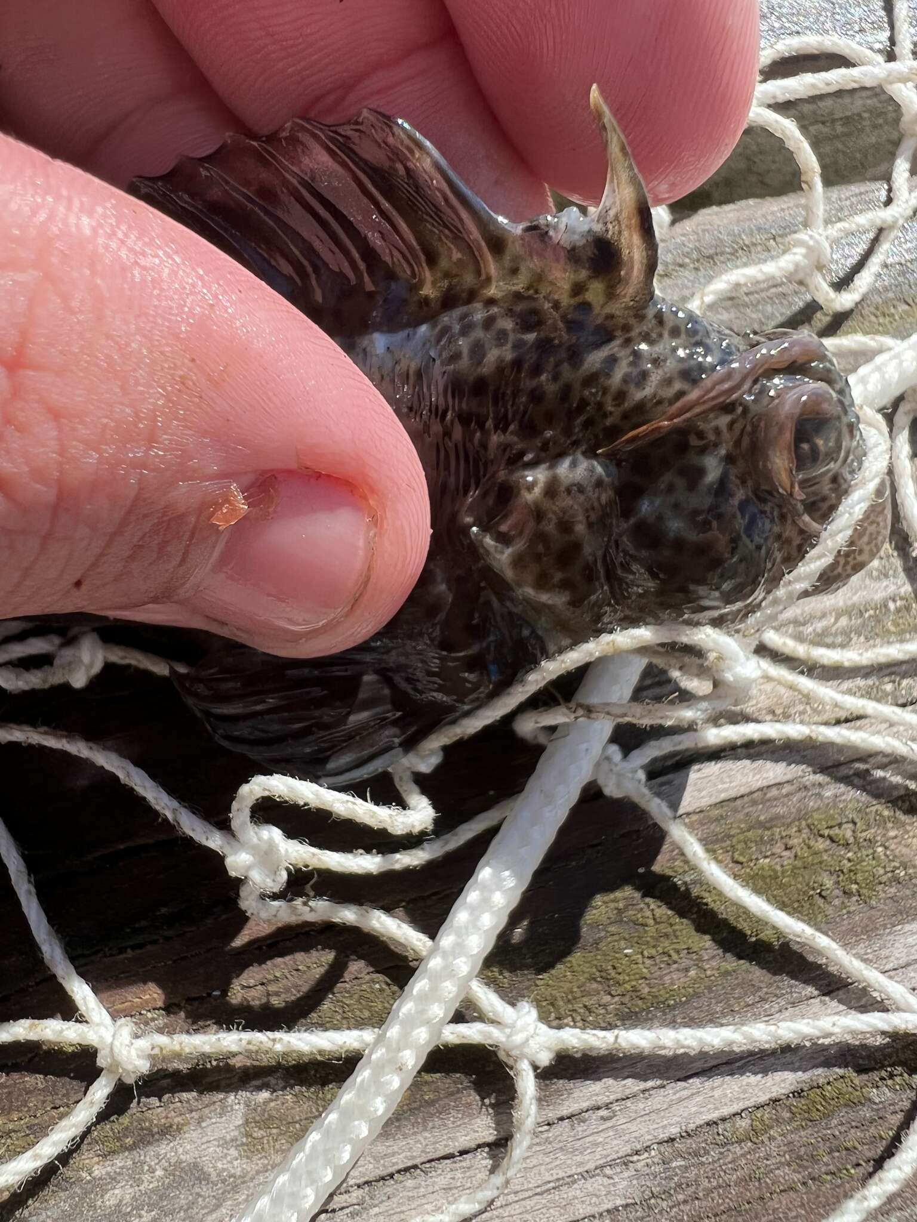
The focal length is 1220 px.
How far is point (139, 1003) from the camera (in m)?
0.08
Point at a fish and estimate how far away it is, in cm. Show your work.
Location: (516, 429)
Endpoints: (247, 136), (688, 619)
Apparent size = sqrt((688 - 247)^2 + (619 - 136)^2) = 654 px
Physical size ≈ 4.3 cm
Depth = focal length * physical size / apparent size = 1220 * 4.3 / 654 = 8.0 cm
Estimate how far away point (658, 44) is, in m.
0.09
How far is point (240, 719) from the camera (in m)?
0.08
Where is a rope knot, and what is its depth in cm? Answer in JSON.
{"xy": [259, 859], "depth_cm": 7.6}
